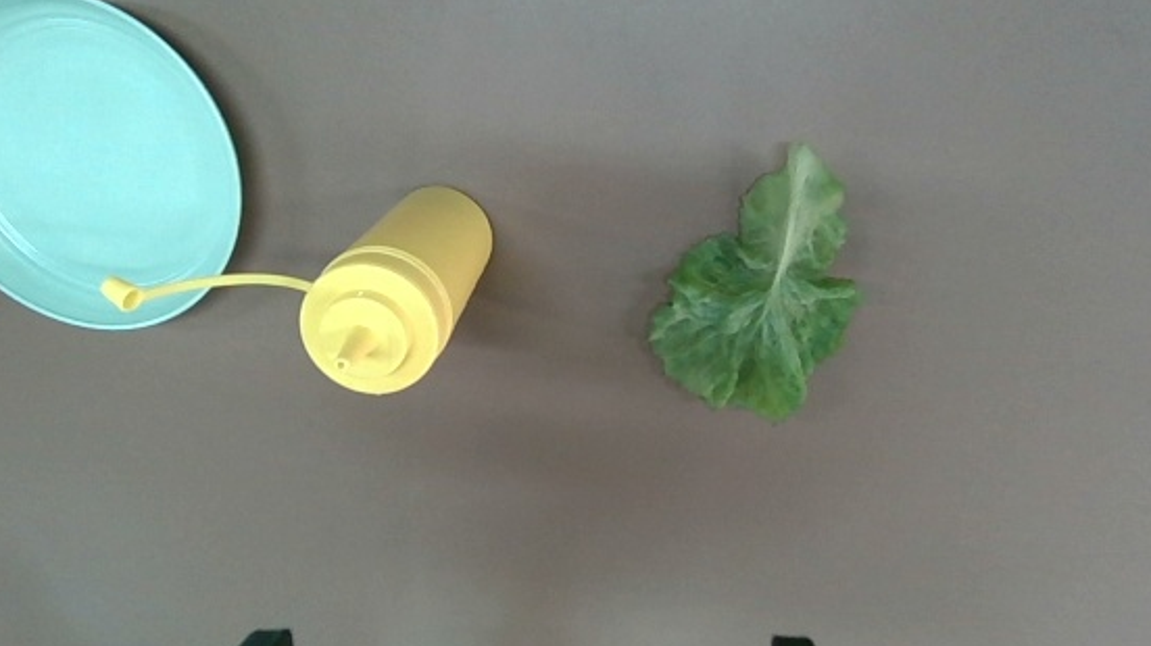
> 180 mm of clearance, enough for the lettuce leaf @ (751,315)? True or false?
true
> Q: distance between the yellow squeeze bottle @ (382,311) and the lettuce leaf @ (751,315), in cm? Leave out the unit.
24.1
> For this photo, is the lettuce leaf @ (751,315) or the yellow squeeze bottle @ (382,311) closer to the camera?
yellow squeeze bottle
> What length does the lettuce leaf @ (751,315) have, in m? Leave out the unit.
0.155
